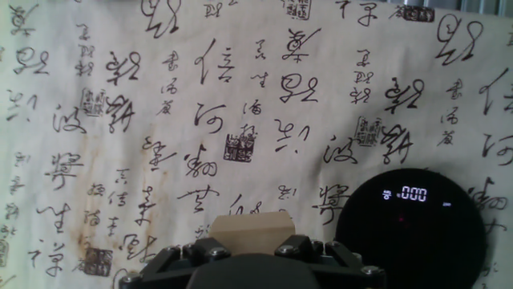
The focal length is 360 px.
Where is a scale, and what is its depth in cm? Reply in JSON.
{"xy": [409, 229], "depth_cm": 36.3}
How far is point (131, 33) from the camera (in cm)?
39.9
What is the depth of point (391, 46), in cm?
37.2
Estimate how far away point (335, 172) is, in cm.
38.6
